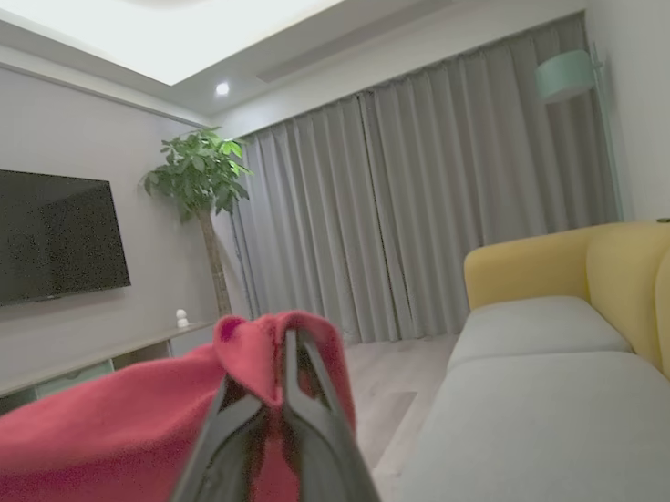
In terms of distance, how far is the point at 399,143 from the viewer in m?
3.802

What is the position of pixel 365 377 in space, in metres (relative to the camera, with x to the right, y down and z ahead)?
(0.189, 0.798, 2.811)

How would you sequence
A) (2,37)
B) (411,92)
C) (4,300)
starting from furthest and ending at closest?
(411,92) > (2,37) > (4,300)

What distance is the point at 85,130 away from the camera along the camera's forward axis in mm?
2898

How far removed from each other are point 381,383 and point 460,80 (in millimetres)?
2361

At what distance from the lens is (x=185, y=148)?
345.7 cm

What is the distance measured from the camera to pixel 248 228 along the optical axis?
4.261 metres

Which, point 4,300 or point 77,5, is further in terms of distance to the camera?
point 77,5

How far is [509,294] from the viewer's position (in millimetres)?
2737

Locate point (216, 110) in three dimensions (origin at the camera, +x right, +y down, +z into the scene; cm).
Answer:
(-110.2, -129.5, 422.9)

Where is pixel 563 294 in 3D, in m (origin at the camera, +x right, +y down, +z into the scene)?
(1.218, 0.244, 2.579)

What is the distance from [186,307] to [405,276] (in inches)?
70.66

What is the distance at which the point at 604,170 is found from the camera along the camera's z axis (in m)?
3.383

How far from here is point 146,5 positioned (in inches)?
109.77

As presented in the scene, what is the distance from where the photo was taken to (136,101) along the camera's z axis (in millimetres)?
3373

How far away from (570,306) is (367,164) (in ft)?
6.949

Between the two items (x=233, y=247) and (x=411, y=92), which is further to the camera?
(x=233, y=247)

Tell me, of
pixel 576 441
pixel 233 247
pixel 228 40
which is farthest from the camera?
pixel 233 247

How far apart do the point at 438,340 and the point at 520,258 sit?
1.112 m

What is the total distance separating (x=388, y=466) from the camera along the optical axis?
5.201ft

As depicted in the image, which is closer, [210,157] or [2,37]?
[2,37]

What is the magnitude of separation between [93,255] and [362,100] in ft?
8.041

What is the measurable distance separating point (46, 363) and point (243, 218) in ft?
7.731
